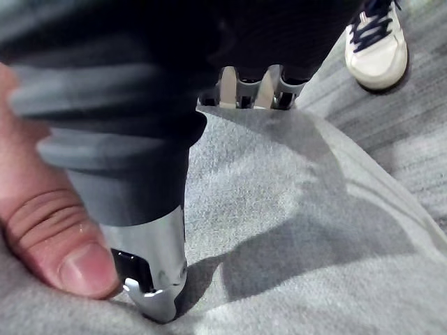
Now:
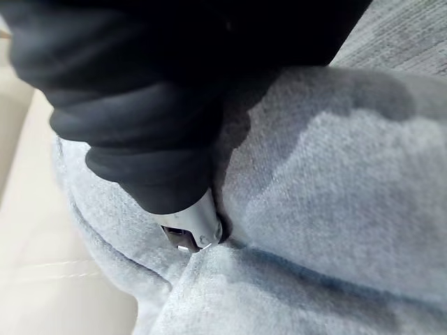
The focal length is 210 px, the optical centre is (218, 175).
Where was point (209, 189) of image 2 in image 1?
on the gripper
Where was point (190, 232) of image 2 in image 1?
on the gripper
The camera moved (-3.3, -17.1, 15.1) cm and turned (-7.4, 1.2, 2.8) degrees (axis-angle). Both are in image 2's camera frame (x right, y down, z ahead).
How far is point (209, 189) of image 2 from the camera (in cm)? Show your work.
In image 1: it moves with the camera, so can't triangulate
Depth by eye ≈ 7.5 cm
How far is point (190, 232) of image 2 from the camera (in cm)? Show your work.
In image 1: it moves with the camera, so can't triangulate
Depth by eye ≈ 7.7 cm
